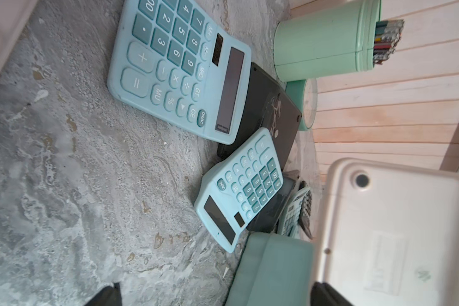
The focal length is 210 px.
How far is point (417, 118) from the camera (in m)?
0.55
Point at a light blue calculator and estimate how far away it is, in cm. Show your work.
Position in the image: (180, 67)
Endpoints: (164, 120), (199, 6)
Size in pixels = sqrt((199 - 164)^2 + (120 - 6)^2) = 119 px
True size: about 11.8 cm
Distance from the camera = focal length * true size / size in pixels = 210 * 11.8 / 119 = 20.8 cm
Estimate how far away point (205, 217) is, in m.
0.26
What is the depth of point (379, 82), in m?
0.52
